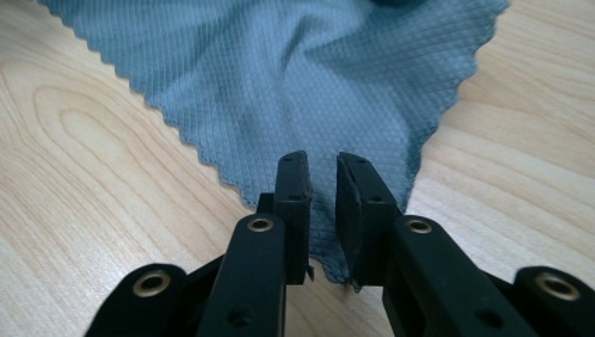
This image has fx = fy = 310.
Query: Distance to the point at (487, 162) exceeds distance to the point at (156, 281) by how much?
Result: 66 mm
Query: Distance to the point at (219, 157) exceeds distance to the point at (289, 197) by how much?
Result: 45 mm
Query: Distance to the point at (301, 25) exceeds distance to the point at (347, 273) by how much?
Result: 49 mm
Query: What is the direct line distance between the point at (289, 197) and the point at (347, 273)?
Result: 43 mm
